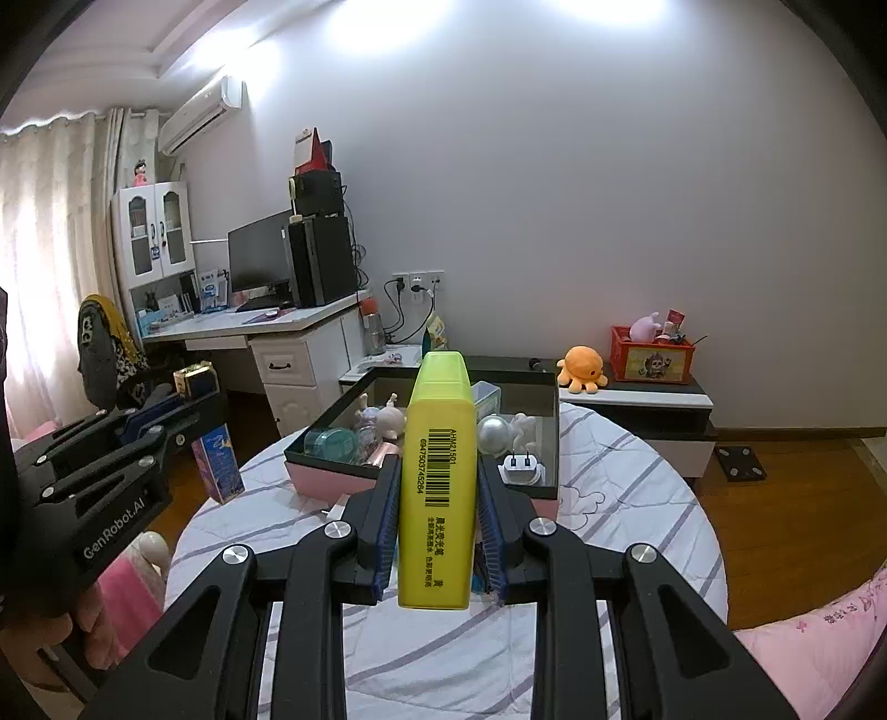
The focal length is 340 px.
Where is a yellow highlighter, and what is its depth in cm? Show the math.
Pixel: (438, 476)
Endpoints: (401, 478), (475, 481)
Size in pixels = √((475 - 401)² + (481 - 478)²) = 74 px
Physical size ≈ 2.3 cm
Distance from the camera = focal length · physical size / size in pixels = 340 · 2.3 / 74 = 10.6 cm
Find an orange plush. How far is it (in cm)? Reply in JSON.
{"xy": [583, 366], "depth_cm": 111.0}
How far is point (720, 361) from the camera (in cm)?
115.7
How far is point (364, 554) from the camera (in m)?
0.069
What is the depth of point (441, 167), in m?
1.230
